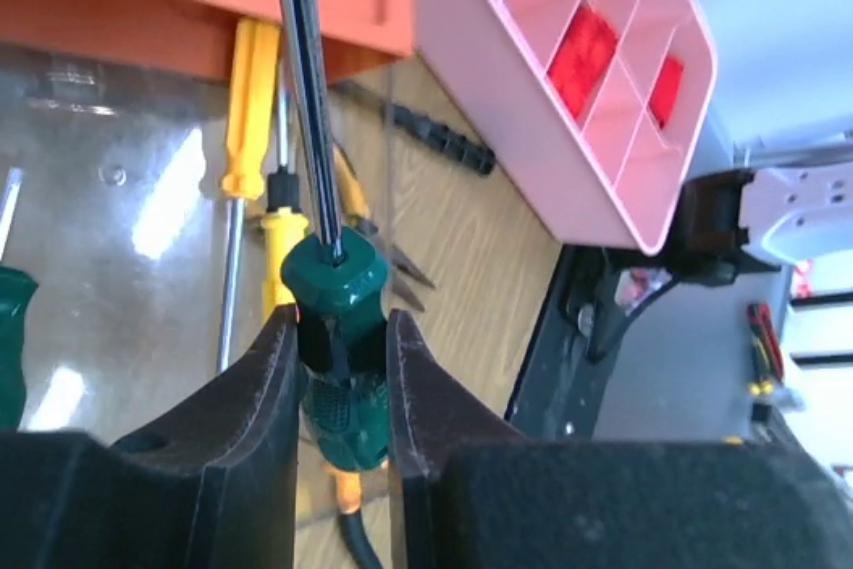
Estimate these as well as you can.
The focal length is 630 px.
Once the photo is flipped top to bottom, which side of the frame holds the yellow-handled screwdriver located at [247, 88], right or left?

left

Suppose the yellow-handled screwdriver located at [247, 88] and the green-handled screwdriver located at [336, 290] were aligned directly in front of the lens, one behind the other. Which would be hidden, the green-handled screwdriver located at [336, 290] or the yellow-handled screwdriver located at [247, 88]?

the yellow-handled screwdriver

